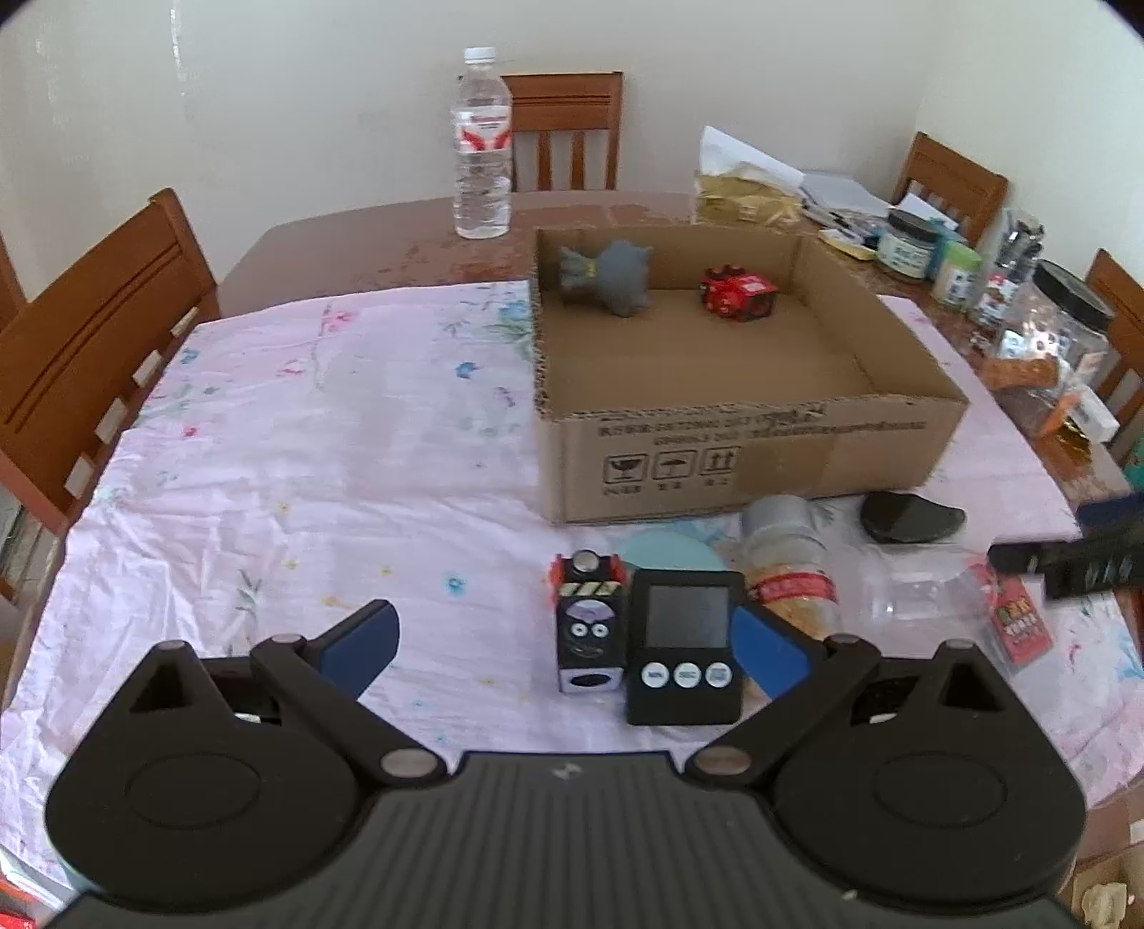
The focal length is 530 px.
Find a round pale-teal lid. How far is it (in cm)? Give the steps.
Location: (666, 558)
Edges: (615, 547), (711, 549)
Apparent size = √((711 − 615)² + (549 − 547)²) = 96 px
Physical size ≈ 4.6 cm
Depth = focal length × physical size / apparent size = 530 × 4.6 / 96 = 25.4 cm
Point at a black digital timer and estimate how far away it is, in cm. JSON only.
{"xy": [685, 647], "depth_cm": 21.3}
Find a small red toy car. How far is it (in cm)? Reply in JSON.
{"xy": [736, 292], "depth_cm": 38.7}
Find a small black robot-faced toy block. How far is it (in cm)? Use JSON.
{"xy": [588, 628], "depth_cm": 19.1}
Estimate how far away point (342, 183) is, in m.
1.110
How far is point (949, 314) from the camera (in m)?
0.485
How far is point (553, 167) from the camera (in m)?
1.138
